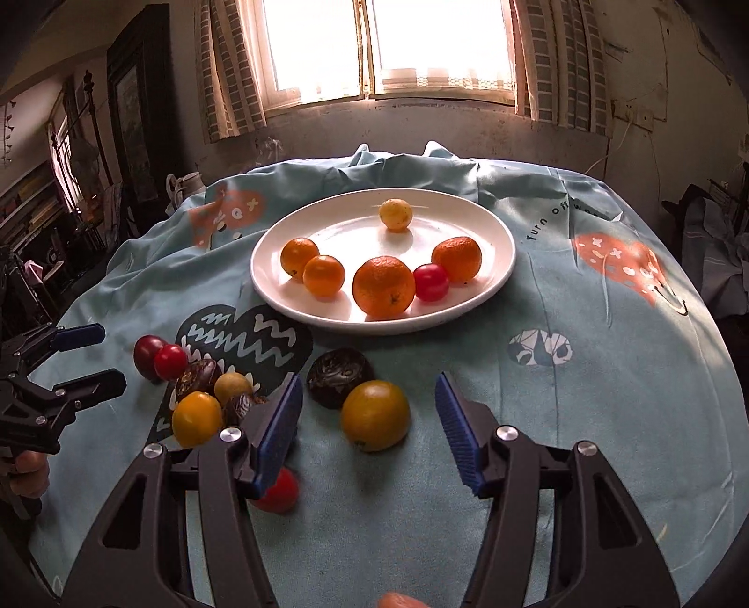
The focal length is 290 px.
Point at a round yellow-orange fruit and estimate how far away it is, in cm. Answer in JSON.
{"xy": [375, 415], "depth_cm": 13.5}
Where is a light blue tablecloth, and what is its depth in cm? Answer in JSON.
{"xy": [585, 374], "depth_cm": 14.7}
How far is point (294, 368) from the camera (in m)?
0.197
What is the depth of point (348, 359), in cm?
18.0
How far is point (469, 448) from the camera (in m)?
0.074
